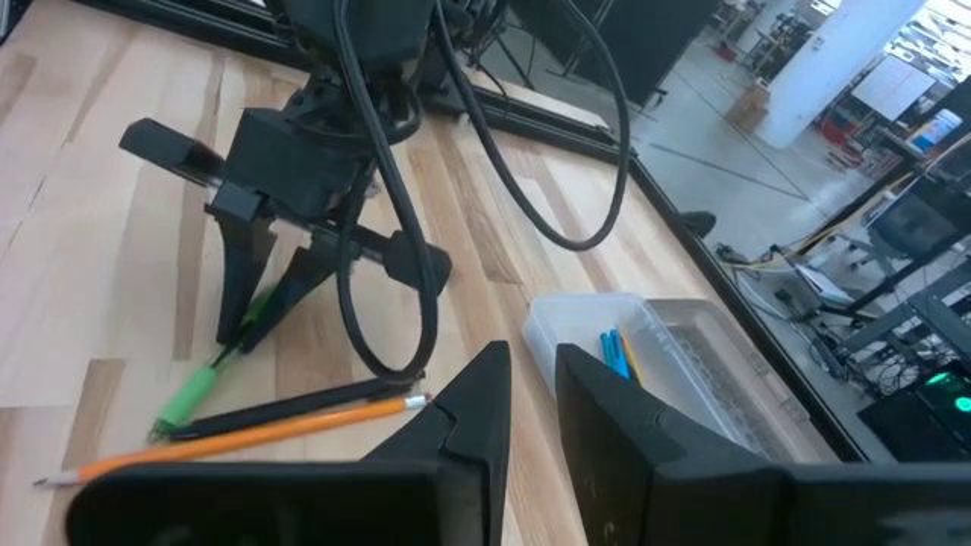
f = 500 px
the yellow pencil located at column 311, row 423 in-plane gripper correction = Left: 10.8 cm / down: 11.7 cm
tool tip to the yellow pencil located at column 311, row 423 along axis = 13.1 cm
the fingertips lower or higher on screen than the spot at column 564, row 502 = Higher
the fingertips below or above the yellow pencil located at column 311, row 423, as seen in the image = Above
